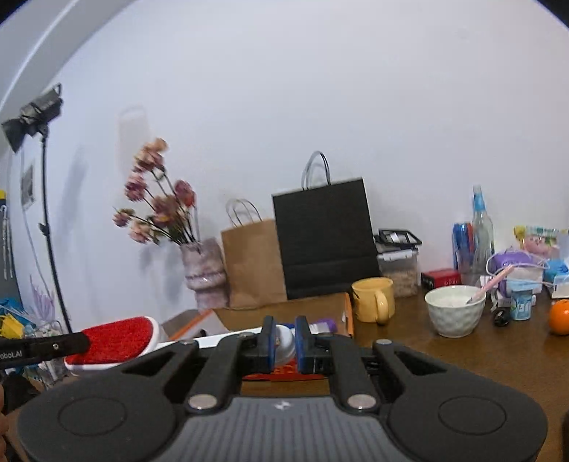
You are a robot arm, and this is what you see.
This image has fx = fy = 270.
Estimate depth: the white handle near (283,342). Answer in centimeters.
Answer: roughly 13.1 cm
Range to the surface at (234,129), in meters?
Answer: roughly 0.853 m
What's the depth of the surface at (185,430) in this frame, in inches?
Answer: roughly 1.6 in
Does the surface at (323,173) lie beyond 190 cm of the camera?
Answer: no
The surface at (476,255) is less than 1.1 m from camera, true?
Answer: yes
